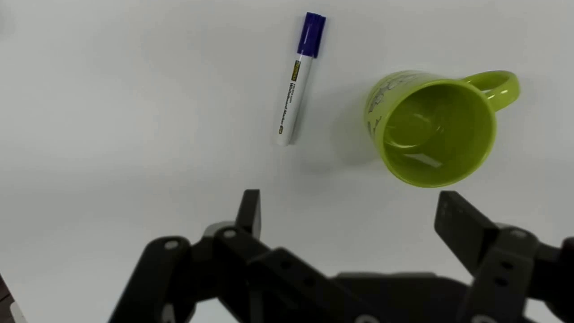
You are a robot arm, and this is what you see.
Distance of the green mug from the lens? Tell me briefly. Approximately 33.2 cm.
